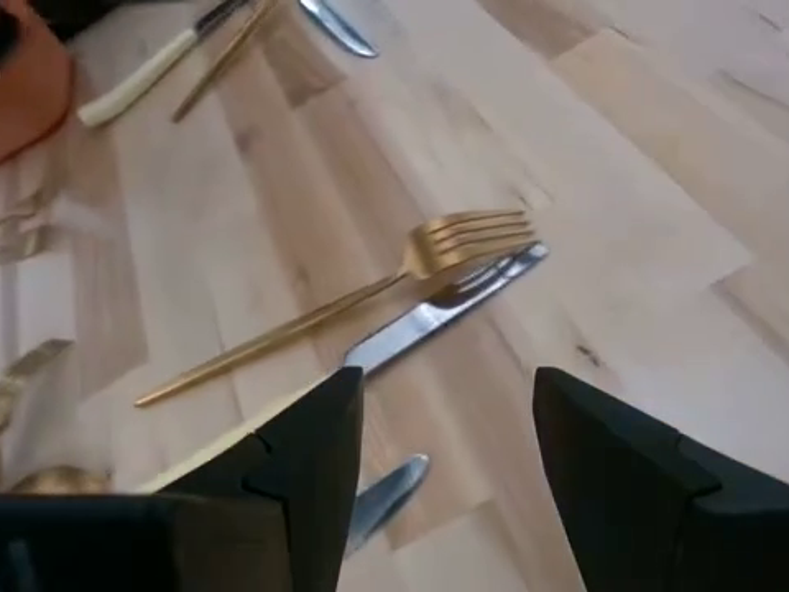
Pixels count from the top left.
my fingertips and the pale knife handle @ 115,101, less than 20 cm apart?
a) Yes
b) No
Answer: b
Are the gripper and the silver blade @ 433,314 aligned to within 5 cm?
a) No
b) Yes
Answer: b
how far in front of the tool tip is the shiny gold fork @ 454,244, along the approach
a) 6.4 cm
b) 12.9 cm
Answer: b
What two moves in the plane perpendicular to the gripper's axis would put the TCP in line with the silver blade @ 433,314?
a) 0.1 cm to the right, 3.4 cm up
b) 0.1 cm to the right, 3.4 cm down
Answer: b
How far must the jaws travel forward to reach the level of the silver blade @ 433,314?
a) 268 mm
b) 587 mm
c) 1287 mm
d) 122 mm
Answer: d
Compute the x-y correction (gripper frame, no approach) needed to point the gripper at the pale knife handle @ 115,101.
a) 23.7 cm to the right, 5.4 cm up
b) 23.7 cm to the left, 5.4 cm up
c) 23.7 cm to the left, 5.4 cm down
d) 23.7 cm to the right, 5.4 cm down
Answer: b
